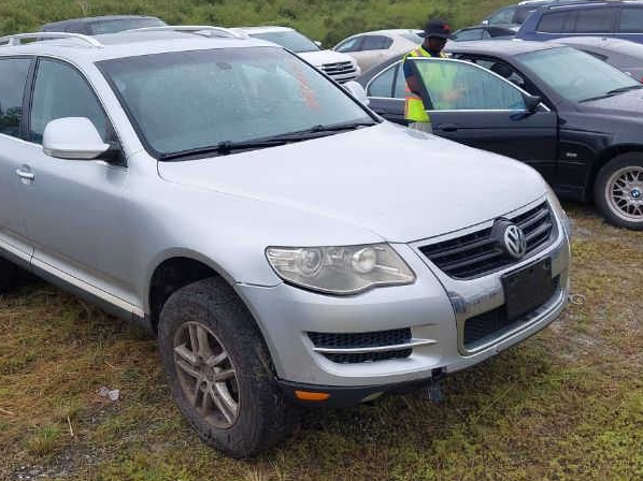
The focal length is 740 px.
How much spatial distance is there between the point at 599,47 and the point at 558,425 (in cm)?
664

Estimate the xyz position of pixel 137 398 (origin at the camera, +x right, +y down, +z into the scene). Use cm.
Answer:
(-94, 81, 374)

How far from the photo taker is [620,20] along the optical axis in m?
11.7

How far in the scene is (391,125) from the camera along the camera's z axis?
4.19 m

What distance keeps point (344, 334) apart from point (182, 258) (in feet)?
2.78

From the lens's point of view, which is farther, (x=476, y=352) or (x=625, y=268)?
(x=625, y=268)

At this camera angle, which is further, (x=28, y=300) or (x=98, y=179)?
(x=28, y=300)

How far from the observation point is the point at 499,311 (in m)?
3.04

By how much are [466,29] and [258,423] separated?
1600 centimetres

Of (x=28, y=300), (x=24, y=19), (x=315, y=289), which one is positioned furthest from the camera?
(x=24, y=19)

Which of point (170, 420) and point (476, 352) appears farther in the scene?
point (170, 420)

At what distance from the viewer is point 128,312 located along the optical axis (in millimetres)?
3572

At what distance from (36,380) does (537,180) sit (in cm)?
278

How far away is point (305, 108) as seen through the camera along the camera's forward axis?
399 centimetres

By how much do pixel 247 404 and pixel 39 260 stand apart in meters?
1.92

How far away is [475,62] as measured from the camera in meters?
6.78

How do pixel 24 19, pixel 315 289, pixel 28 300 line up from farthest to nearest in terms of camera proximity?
pixel 24 19 > pixel 28 300 > pixel 315 289

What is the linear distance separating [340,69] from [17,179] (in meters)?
9.55

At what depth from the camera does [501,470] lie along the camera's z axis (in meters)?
3.08

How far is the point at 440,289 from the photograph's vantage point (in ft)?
9.18

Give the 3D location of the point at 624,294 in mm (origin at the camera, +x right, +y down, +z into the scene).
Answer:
(1886, 338, 4785)

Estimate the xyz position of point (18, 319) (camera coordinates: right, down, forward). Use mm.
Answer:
(-1976, 517, 4755)

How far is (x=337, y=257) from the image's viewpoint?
2.75 metres
